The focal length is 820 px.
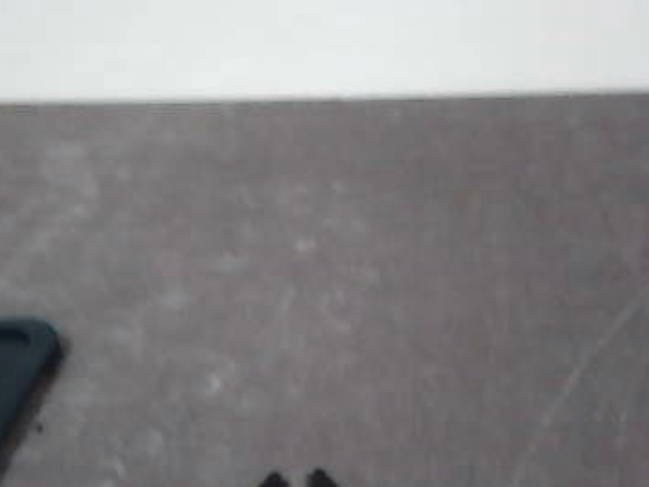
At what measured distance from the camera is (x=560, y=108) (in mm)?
661

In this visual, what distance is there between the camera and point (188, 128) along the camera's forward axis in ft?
2.118

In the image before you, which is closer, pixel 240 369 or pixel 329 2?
pixel 240 369

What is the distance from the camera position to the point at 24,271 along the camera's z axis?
444 millimetres

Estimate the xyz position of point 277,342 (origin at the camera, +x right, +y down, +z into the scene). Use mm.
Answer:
(-22, 46, 378)

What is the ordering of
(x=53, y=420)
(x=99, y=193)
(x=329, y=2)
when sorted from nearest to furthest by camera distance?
(x=53, y=420)
(x=99, y=193)
(x=329, y=2)

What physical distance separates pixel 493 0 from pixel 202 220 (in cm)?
31.8

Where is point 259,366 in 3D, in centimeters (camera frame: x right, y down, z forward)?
(-2.9, 5.5, 36.0)

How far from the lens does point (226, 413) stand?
332 mm

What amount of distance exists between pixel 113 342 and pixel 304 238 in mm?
136

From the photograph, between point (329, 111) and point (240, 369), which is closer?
point (240, 369)

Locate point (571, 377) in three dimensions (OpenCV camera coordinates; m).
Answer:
(0.105, 0.057, 0.349)

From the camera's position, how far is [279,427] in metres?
0.323

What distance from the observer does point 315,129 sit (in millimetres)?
633

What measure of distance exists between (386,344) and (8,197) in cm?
29.5

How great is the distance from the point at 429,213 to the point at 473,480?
228 millimetres

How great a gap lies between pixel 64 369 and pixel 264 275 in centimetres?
11.9

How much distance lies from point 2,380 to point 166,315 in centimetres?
8.4

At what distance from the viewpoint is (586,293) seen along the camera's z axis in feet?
1.347

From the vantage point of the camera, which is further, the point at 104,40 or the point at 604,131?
the point at 104,40

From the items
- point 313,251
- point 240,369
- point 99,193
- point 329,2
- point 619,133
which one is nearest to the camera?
point 240,369

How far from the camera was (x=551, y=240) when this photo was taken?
0.462m

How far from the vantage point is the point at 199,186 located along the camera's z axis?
545mm
